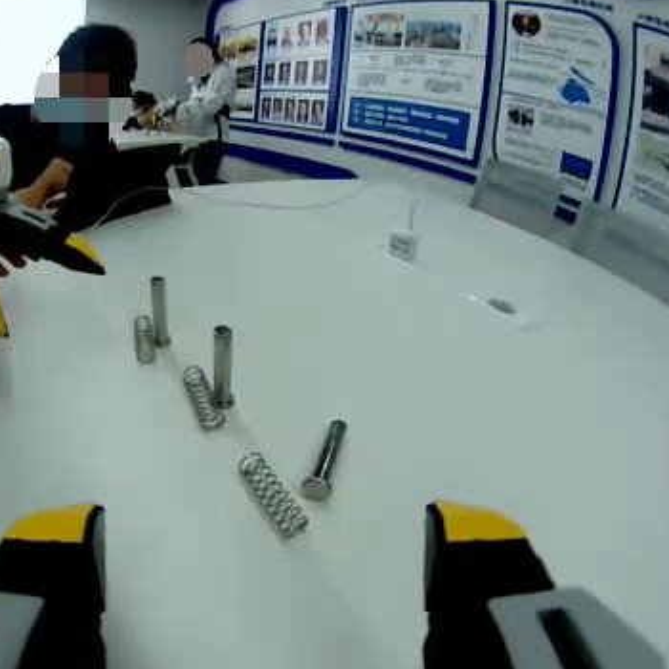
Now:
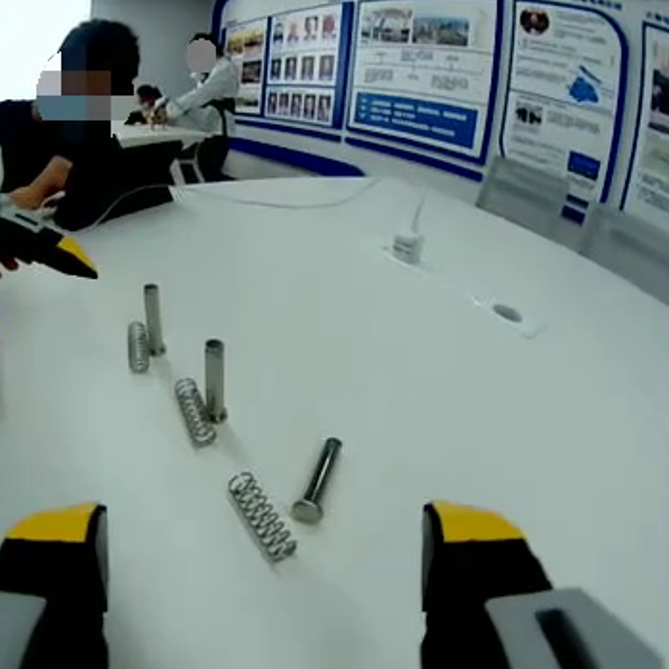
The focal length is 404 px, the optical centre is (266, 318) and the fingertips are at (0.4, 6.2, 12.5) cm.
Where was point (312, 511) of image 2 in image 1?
[322, 488]
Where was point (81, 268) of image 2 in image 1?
[88, 264]
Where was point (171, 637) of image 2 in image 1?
[171, 633]
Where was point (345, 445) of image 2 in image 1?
[350, 427]
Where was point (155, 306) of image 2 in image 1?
[162, 298]
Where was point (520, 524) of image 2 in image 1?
[523, 524]
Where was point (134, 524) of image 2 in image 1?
[139, 513]
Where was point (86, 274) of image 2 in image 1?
[93, 270]
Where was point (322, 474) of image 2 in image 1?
[329, 454]
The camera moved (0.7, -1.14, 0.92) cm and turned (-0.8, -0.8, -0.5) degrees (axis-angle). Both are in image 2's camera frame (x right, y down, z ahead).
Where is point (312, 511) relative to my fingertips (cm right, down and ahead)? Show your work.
Same point in image 1: (322, 488)
Lens distortion: too large to triangulate
Depth ≈ 19.0 cm
Right of the camera ≈ 2.4 cm
Down from the camera ≈ 9.9 cm
From the fingertips = (right, down, depth) − fingertips = (2.4, 9.9, 19.0) − (0.4, 6.2, 12.5) = (2.0, 3.7, 6.5) cm
Is that point where the fingertips would close? no
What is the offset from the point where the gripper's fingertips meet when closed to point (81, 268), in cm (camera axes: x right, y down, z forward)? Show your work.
Same point in image 1: (88, 264)
Lens distortion: large, but it has little effect on this depth
With the camera's turn undone = (88, 264) rotated by (0.8, 0.8, 0.5) degrees = (95, 257)
Disparity in x = 95 − 81 = 14 px
Pixels from centre = 95 − 266 = -171 px
Depth = (focal length × move right − pixels from centre × move ahead) / disparity = (404 × 0.7 − (-171) × 0.92) / 14 = (282.8 − (-157.32)) / 14 = 440.12 / 14 = 31.4 cm
Right of the camera ≈ -15.6 cm
Down from the camera ≈ -4.3 cm
From the fingertips = (right, down, depth) − fingertips = (-15.6, -4.3, 31.4) − (0.4, 6.2, 12.5) = (-16.0, -10.5, 18.9) cm
Is that point where the fingertips would close? no
